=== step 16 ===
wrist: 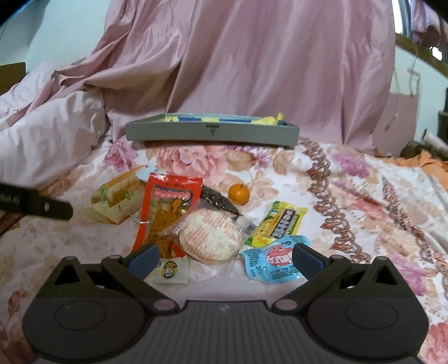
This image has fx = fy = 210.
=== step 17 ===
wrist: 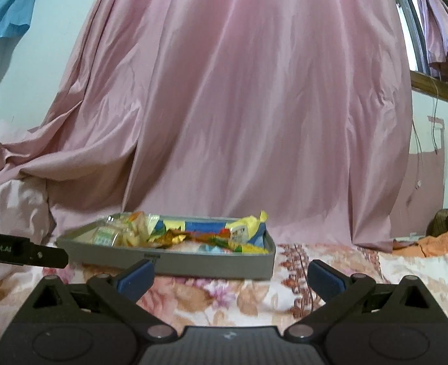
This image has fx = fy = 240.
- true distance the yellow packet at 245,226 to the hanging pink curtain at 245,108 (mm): 290
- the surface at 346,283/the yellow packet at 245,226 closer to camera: surface at 346,283
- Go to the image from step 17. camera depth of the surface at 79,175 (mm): 449
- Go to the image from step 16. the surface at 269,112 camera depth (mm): 624
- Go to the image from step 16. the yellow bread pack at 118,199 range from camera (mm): 261
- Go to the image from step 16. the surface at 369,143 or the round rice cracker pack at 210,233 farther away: surface at 369,143
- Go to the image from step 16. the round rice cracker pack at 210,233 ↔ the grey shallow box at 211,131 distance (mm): 212
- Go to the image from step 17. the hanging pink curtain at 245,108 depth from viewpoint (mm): 573
